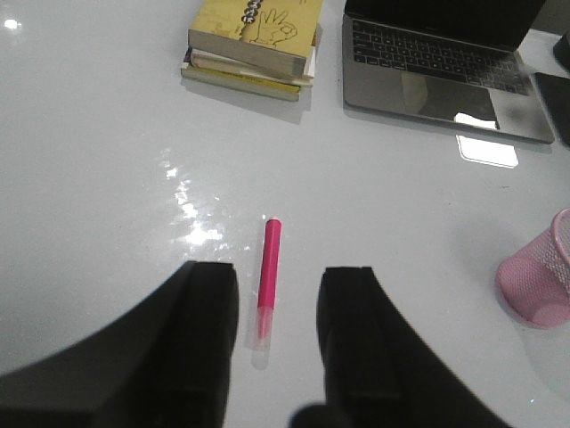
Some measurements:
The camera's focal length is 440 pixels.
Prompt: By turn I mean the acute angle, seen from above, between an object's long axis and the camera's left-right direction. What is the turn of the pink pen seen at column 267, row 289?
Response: 87°

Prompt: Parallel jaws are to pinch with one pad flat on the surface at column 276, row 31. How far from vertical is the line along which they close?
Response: 3°

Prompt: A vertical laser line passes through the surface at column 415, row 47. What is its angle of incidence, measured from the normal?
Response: 0°

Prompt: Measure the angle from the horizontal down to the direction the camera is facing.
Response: 55°

